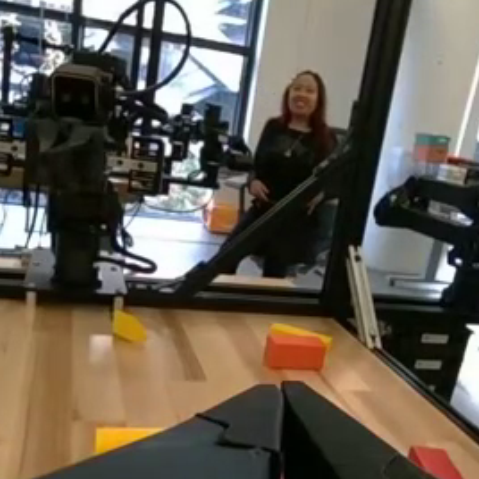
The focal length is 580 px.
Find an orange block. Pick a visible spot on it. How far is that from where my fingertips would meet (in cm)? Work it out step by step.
Where the fingertips would meet: at (277, 408), depth: about 11.0 cm
Orange block: at (295, 352), depth: about 64.5 cm
Forward = object depth - fingertip depth = 64.5 - 11.0 = 53.5 cm
Right of the fingertips: about 7.0 cm
Down from the fingertips: about 3.1 cm
Distance = sqrt(forward^2 + right^2 + down^2) = sqrt(53.5^2 + 7.0^2 + 3.1^2) = 54.0 cm
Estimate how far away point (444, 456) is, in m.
0.48
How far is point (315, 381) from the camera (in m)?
0.62
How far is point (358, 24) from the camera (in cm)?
406.4
